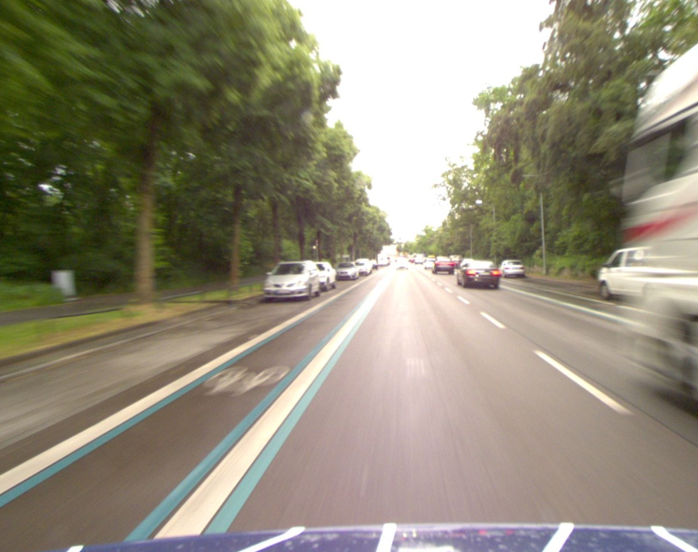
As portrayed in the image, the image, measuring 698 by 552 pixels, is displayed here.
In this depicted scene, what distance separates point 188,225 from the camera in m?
37.5

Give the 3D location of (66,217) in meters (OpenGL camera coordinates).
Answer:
(-14.45, 3.04, -28.28)

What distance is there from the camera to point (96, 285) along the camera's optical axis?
23.8 m

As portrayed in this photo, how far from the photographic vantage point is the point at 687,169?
4442 millimetres

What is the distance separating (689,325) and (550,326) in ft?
23.7

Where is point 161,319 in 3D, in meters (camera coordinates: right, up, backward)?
(-4.80, -1.11, -14.02)

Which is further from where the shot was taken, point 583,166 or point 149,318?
point 583,166

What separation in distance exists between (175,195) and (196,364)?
24979mm

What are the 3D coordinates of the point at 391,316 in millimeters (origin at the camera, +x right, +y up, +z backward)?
(1250, -1140, -14828)

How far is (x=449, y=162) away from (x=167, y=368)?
71.4m

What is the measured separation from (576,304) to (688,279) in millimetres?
12817

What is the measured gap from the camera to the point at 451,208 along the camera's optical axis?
76.2 meters

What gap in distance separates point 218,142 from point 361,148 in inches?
792

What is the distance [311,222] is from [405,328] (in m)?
27.5

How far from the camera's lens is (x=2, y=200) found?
23743 mm

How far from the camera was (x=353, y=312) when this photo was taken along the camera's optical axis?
53.1ft

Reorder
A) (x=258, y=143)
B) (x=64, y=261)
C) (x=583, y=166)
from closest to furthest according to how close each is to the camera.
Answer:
(x=258, y=143), (x=64, y=261), (x=583, y=166)

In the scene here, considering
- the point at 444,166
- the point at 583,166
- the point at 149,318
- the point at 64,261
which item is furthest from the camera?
the point at 444,166

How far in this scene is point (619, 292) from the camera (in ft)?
59.1

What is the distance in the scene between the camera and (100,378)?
826cm

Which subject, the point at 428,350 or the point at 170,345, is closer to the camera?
the point at 428,350

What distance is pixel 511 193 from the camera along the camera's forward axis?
64.2m

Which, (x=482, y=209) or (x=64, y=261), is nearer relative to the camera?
(x=64, y=261)
